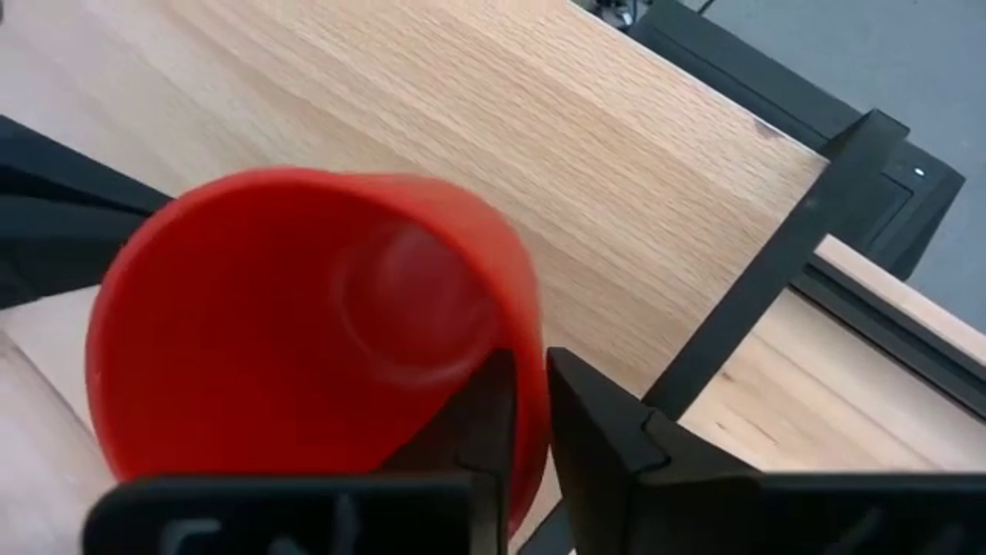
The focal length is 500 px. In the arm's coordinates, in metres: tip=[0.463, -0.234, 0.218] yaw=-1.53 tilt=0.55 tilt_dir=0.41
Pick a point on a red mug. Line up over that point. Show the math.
Red mug: at (316, 292)
Where the gripper would land: (562, 362)
Error right in the image: about -0.069 m
Error up in the image: about 0.020 m
Image right, in the arm's axes = (cos(yaw), sin(yaw)) = (cos(-1.53), sin(-1.53)) = (0.041, -0.999)
Image up, in the arm's axes = (-sin(yaw), cos(yaw)) = (0.999, 0.041)
Move = error right * image right + error up * image up = -0.069 * (0.041, -0.999) + 0.020 * (0.999, 0.041) = (0.017, 0.070) m
Goal = tip + move = (0.463, -0.234) + (0.017, 0.070) = (0.480, -0.164) m
Distance to move = sqrt(0.017^2 + 0.070^2) = 0.072 m
Lined up to begin with (within 0.02 m)? 0.072 >= 0.02, so no
